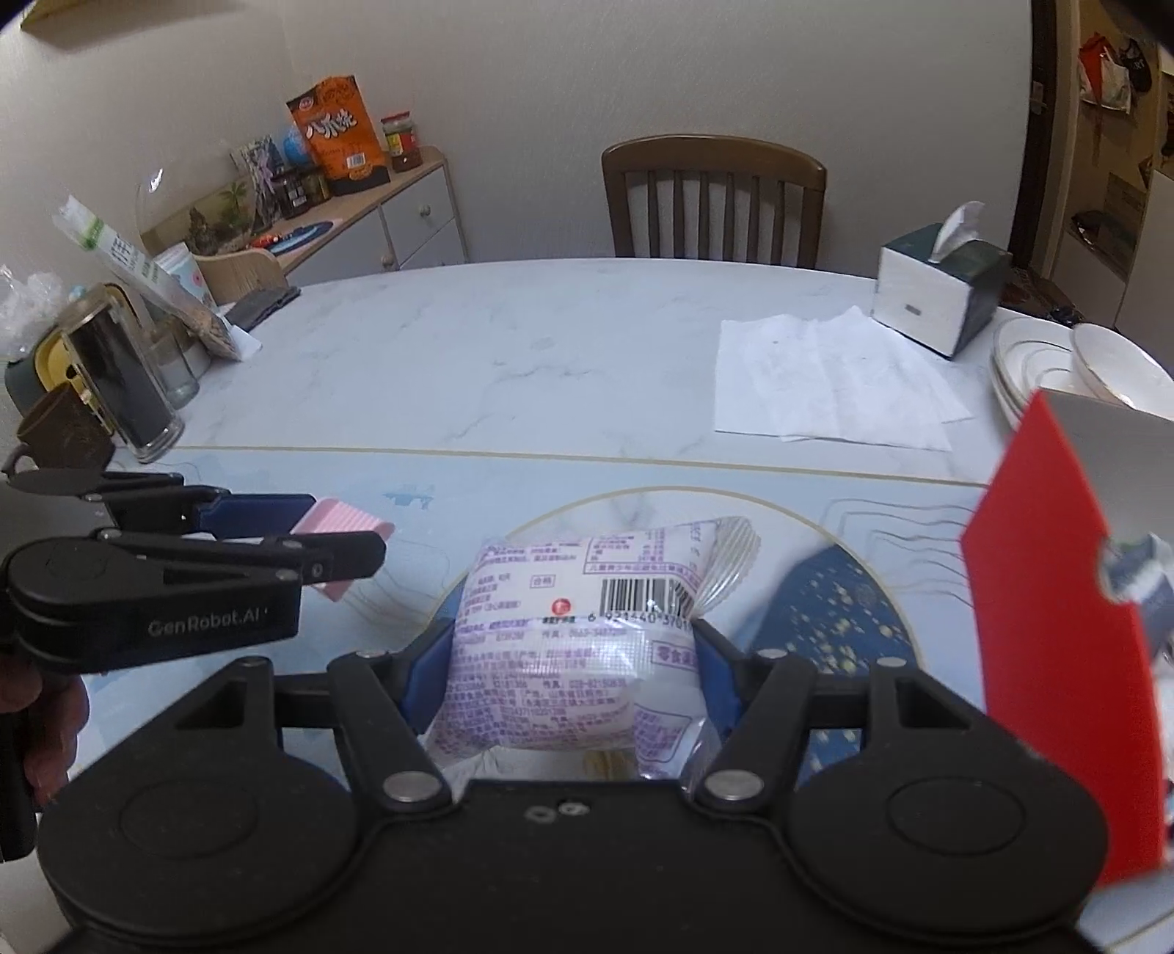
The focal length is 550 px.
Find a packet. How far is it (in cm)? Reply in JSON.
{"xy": [572, 643], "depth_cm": 10.9}
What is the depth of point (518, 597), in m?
0.120
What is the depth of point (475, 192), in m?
1.081
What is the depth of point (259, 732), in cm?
6.1
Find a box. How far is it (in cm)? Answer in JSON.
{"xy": [939, 306], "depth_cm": 34.4}
